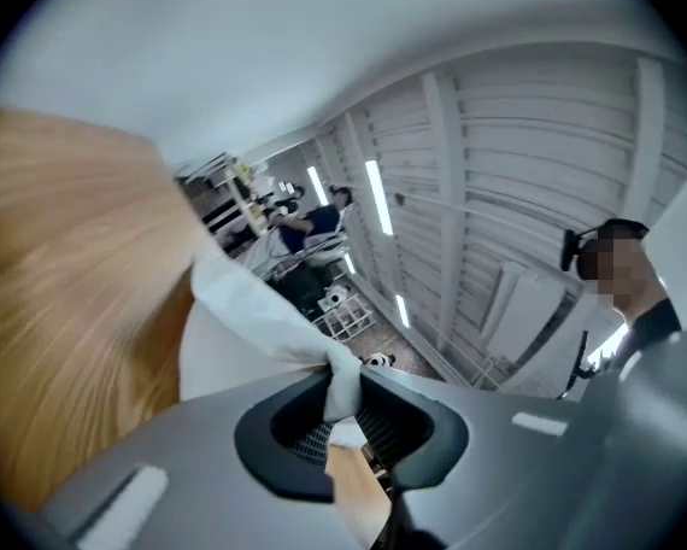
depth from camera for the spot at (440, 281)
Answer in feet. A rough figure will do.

11 ft

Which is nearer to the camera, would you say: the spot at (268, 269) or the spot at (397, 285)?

The spot at (268, 269)

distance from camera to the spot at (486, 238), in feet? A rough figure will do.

6 ft

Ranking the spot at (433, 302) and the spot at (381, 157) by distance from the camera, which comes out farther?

The spot at (433, 302)

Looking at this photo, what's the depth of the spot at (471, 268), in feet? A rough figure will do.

8 ft

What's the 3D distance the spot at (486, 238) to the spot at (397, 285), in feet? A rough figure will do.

10 ft

